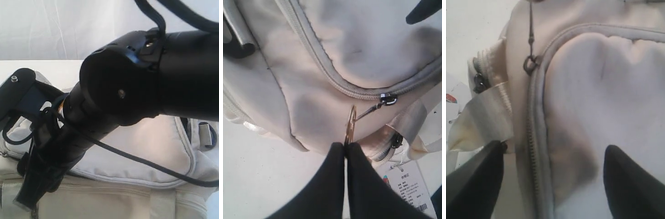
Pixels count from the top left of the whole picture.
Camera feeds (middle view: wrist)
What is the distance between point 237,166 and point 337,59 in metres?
0.25

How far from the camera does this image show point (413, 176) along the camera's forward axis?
31.4 centimetres

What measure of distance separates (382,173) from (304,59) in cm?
21.5

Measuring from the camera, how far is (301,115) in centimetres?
15.9

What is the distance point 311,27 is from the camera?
15.8 centimetres

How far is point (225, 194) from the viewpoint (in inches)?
13.13

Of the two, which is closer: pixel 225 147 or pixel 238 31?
pixel 238 31

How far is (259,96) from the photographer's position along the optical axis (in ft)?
0.52

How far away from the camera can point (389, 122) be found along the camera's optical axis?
18.1 centimetres

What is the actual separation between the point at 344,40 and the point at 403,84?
0.05 metres

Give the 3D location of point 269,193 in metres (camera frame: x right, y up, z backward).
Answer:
(-0.088, -0.118, -0.330)

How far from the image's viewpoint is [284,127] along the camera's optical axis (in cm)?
15.7

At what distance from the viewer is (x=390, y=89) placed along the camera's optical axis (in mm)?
159

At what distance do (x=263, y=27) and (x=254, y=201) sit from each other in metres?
0.26

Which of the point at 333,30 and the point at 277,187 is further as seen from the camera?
the point at 277,187

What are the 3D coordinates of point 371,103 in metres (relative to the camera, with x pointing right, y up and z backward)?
(0.029, 0.005, -0.166)

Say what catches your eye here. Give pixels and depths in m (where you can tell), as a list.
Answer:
- zipper slider [388, 98]: 0.162 m
- printed paper label [407, 188]: 0.312 m
- metal ring [351, 124]

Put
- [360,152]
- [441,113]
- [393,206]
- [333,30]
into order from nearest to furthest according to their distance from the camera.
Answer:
[393,206]
[360,152]
[333,30]
[441,113]
